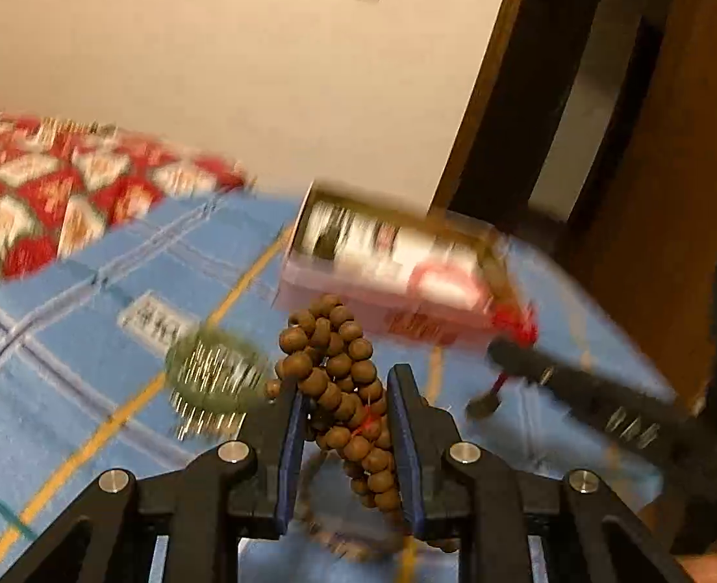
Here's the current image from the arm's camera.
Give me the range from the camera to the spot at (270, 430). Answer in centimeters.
8.9

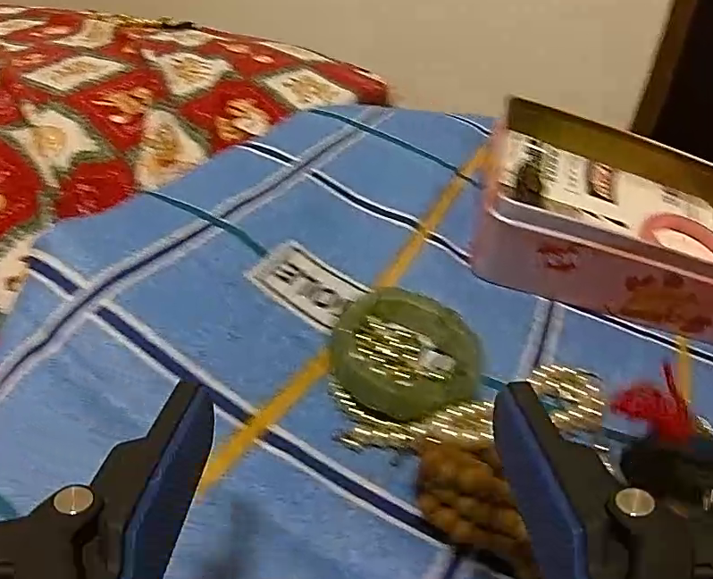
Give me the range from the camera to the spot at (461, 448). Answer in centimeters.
16.5

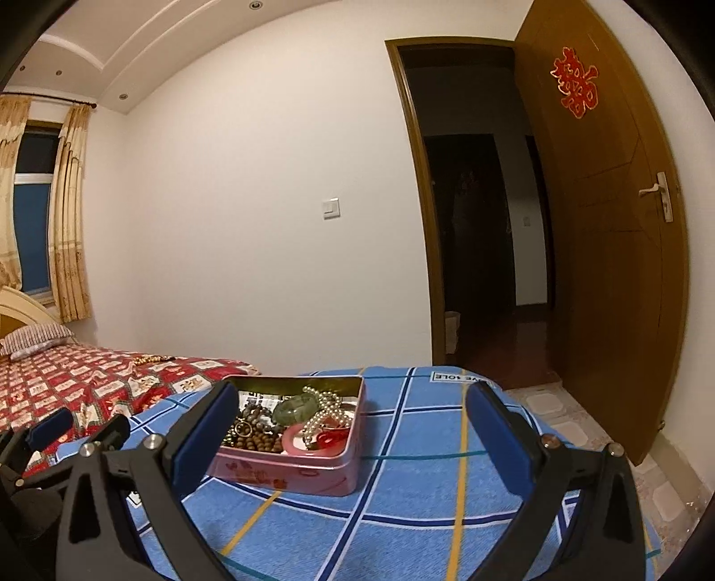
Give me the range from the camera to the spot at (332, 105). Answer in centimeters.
119.8

